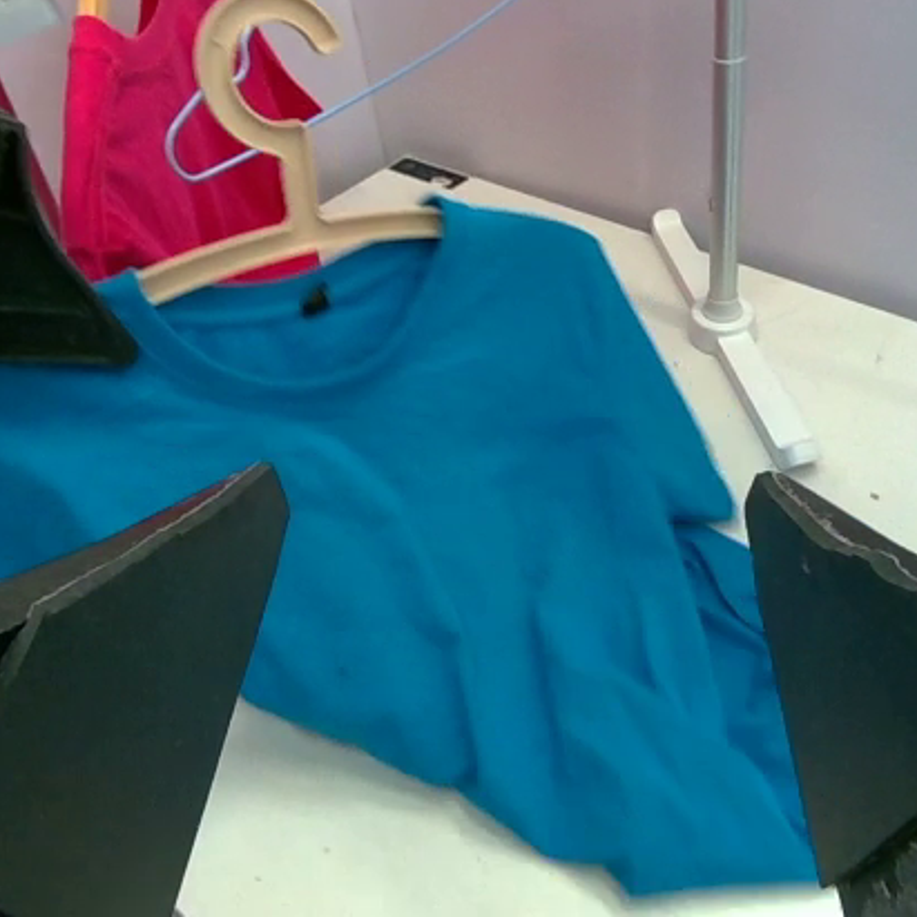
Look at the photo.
How far across, left or right, is the blue cloth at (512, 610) from the jaws? Give it in inches. Count right as positive.

-0.7

How far should the hand move laterally to line up with the t-shirt at (130, 213)? Give it in inches. Use signs: + is right.

-9.4

Along the viewing direction, how far away is the t-shirt at (130, 213)? Give it in inches.

19.9

How much does the wrist need to advance for the fingertips to be even with the blue cloth? Give it in inches.

5.9

